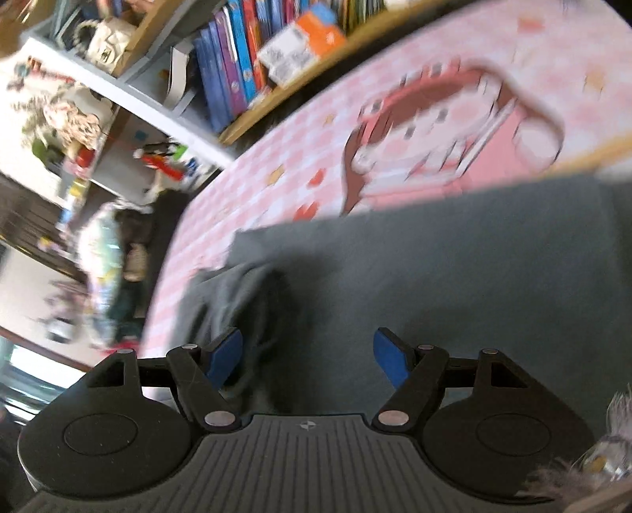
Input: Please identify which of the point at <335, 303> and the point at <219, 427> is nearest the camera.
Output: point at <219, 427>
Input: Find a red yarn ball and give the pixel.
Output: Can't see any red yarn ball.
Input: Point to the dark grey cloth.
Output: <454, 276>
